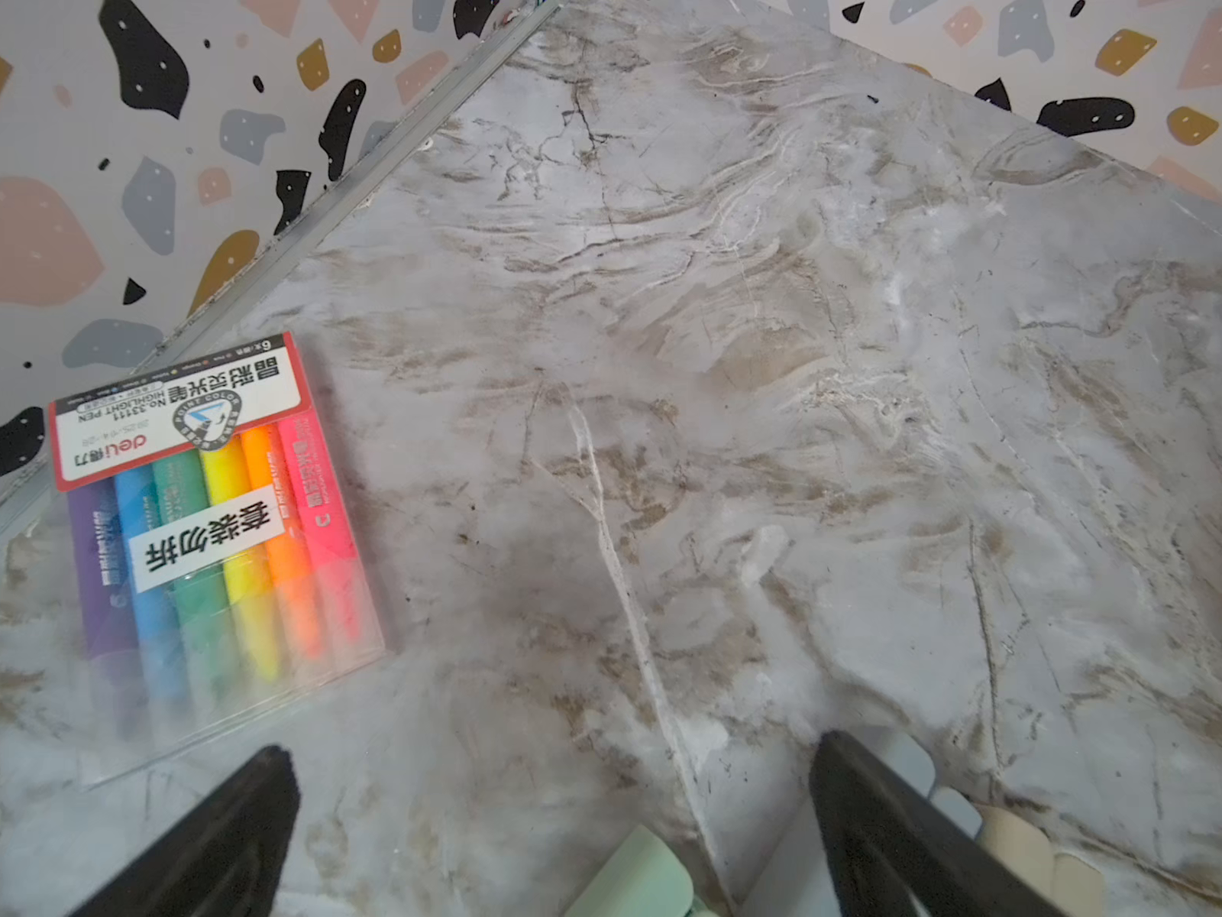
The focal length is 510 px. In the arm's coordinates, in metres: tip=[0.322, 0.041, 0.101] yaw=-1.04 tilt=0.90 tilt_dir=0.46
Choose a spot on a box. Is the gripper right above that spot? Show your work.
Box: at (224, 590)
Where the gripper would land: (520, 751)
Error right in the picture ≈ -0.105 m
Error up in the picture ≈ 0.048 m
Picture right, in the arm's axes = (cos(yaw), sin(yaw)) = (cos(-1.04), sin(-1.04)) = (0.506, -0.862)
Picture up, in the arm's axes = (-sin(yaw), cos(yaw)) = (0.862, 0.506)
Move = error right × picture right + error up × picture up = -0.105 × (0.506, -0.862) + 0.048 × (0.862, 0.506) = (-0.012, 0.115) m
Goal = tip + move = (0.322, 0.041) + (-0.012, 0.115) = (0.310, 0.156) m
Length of the move = √((-0.012)² + 0.115²) = 0.116 m
Lined up (within 0.02 m)? 0.116 ≥ 0.02, so no
